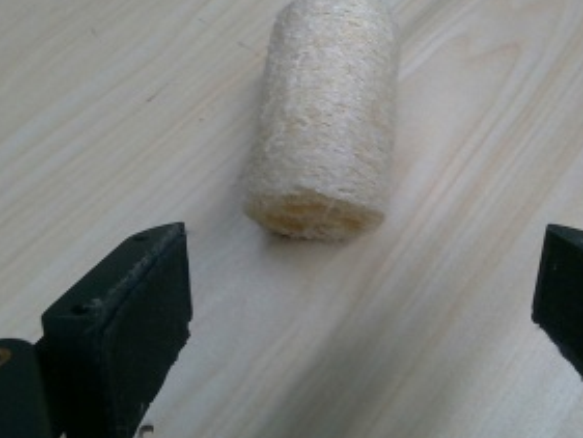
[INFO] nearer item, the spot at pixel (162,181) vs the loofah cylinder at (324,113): The loofah cylinder at (324,113).
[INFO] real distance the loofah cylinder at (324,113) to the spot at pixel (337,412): 3.8 inches.
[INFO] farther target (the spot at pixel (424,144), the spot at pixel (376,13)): The spot at pixel (424,144).
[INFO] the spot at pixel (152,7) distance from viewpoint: 8.8 inches.
